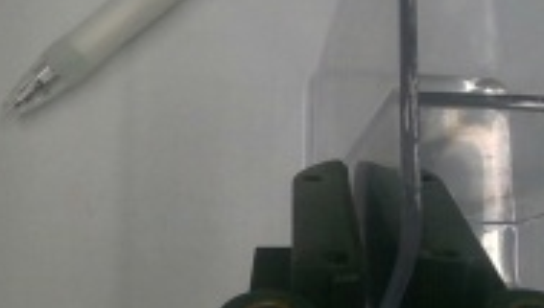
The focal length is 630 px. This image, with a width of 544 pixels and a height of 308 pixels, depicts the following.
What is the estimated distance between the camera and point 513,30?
0.19 meters

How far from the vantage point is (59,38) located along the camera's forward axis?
0.17m

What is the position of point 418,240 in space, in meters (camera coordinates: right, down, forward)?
(0.018, 0.010, 0.075)

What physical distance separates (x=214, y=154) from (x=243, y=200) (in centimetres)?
1.5

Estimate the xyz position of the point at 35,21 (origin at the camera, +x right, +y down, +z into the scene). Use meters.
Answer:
(-0.065, -0.036, 0.175)

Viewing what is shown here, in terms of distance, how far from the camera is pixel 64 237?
16.2 cm

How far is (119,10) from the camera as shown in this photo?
0.17 m

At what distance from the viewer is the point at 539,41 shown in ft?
0.61

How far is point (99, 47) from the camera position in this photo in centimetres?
17.3

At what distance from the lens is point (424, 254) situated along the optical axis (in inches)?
2.87

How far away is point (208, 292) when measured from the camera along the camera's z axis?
162 millimetres

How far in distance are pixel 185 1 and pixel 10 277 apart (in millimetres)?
88

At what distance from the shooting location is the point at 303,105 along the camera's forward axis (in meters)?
0.18

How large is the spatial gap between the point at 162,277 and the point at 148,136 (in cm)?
3.8

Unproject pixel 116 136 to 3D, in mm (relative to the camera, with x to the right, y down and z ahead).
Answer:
(-41, -4, 169)
